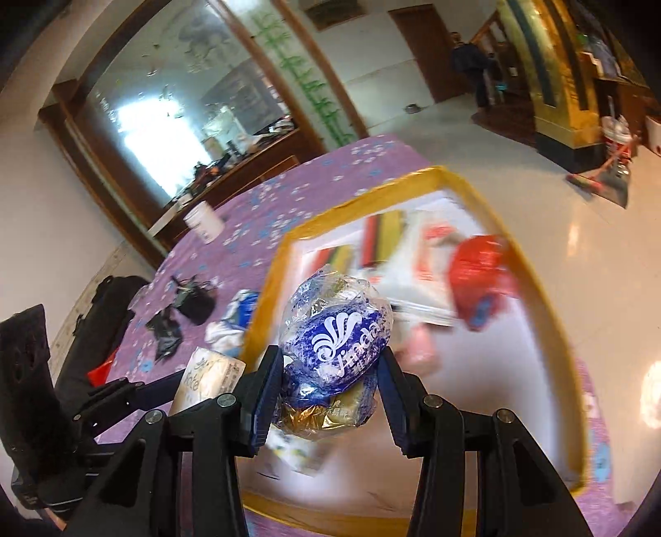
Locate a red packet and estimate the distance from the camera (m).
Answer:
[479,273], 0.146 m

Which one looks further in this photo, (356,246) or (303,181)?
(303,181)

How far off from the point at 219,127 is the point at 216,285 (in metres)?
1.316

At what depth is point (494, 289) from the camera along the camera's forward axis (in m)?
0.133

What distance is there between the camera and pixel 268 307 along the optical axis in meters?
0.265

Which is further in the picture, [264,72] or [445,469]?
[264,72]

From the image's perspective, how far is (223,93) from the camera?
42.96 inches

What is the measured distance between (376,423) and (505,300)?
0.127 meters

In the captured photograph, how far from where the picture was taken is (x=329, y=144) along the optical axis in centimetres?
129.2

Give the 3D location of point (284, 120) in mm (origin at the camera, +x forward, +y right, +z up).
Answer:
(1098, -214, 850)

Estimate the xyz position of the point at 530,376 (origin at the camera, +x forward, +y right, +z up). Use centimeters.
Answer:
(11.0, 12.4, -5.5)

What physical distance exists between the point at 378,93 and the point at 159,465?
4.817 m

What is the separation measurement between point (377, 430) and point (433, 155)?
2.554 metres

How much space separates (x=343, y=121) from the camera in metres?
1.202

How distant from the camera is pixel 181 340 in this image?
0.373 metres

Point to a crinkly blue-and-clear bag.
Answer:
(335, 343)

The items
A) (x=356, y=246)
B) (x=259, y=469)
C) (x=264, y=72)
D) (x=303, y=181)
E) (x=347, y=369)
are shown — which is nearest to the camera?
(x=347, y=369)

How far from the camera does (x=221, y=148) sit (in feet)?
4.197

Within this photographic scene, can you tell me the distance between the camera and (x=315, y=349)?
106 mm
